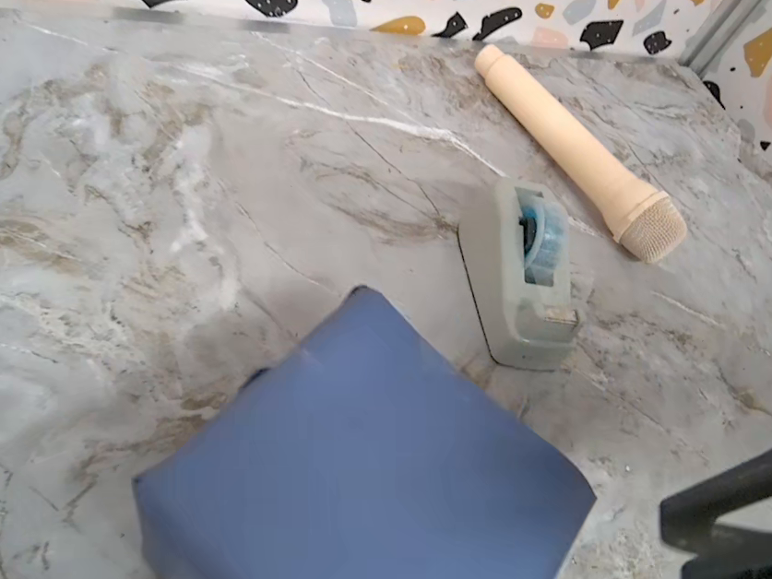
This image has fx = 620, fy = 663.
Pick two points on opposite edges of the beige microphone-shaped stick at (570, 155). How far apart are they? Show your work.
True size ≈ 22.2 cm
Edge pixels: (479, 74), (674, 247)
Size in pixels = √((674 − 479)² + (247 − 74)²) = 261 px
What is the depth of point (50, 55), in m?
0.416
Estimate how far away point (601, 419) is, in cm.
40.1
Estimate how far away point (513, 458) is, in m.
0.261
